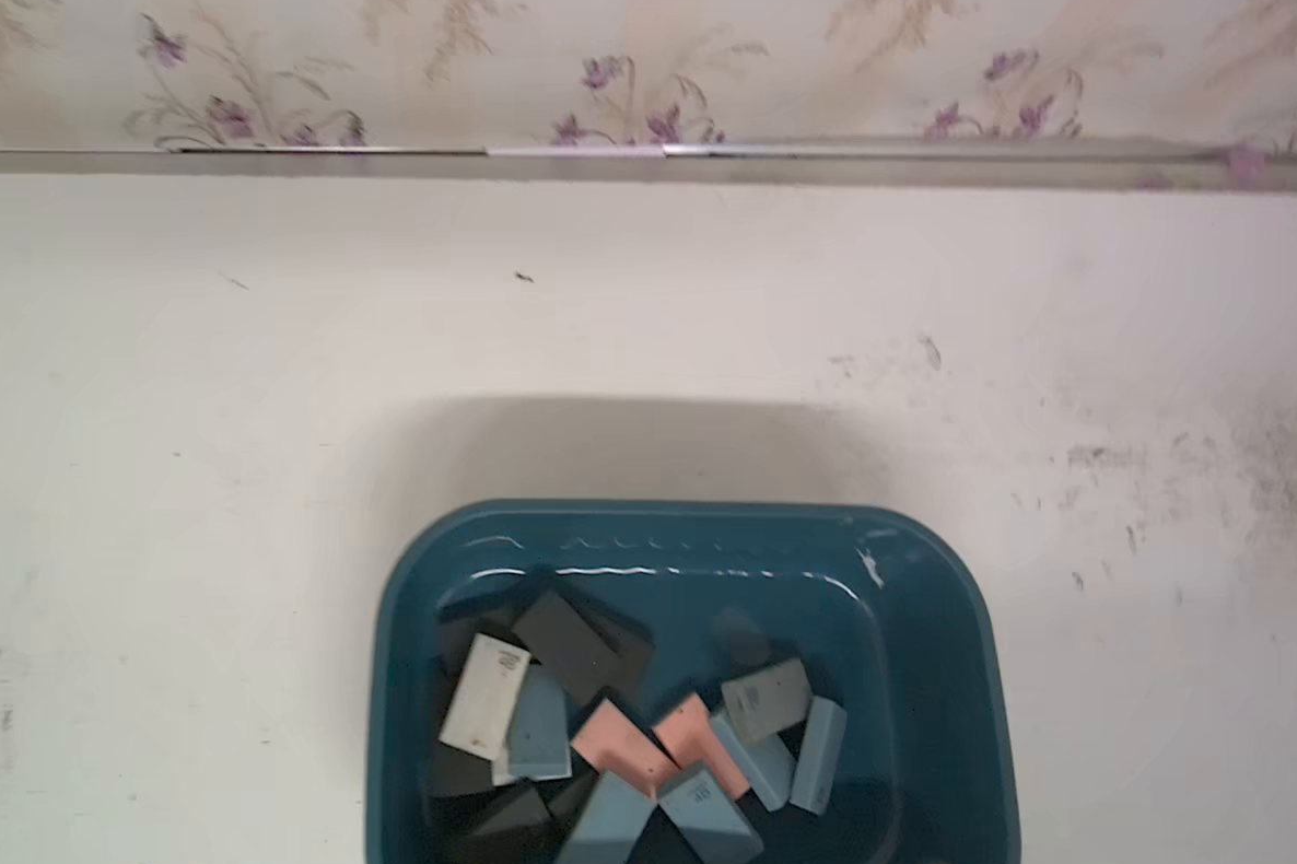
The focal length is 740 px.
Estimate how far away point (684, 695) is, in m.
0.341
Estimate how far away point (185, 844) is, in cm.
31.2
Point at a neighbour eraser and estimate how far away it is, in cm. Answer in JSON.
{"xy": [609, 740], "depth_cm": 32.5}
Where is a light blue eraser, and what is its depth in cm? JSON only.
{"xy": [617, 809], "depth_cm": 30.9}
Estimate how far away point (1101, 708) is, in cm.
36.0
